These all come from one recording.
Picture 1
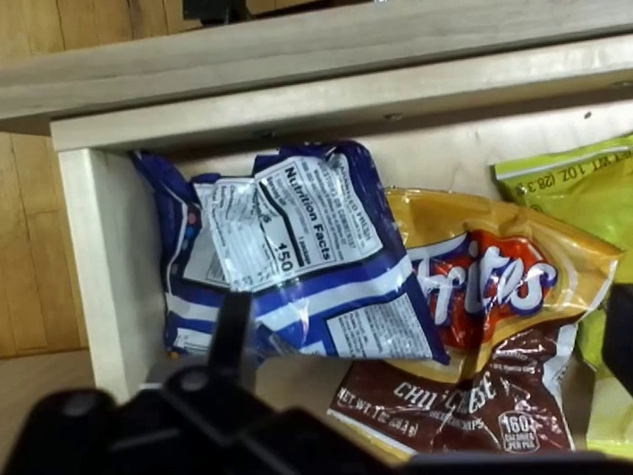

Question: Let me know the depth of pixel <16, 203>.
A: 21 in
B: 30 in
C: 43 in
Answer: C

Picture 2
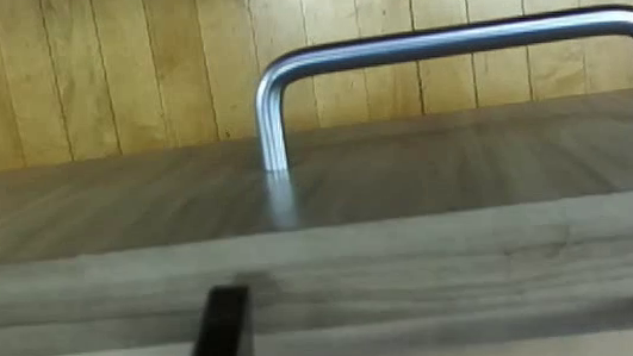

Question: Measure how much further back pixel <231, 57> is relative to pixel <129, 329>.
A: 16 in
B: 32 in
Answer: B

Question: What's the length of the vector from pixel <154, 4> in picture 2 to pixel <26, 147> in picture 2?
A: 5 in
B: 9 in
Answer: B

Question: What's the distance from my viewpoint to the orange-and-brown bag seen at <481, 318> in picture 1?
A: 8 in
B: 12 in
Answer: B

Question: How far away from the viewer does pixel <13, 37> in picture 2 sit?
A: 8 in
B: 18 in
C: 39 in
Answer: C

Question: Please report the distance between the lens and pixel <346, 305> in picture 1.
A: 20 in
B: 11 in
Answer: B

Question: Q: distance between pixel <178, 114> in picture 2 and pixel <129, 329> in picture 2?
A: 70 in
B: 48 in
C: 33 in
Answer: C

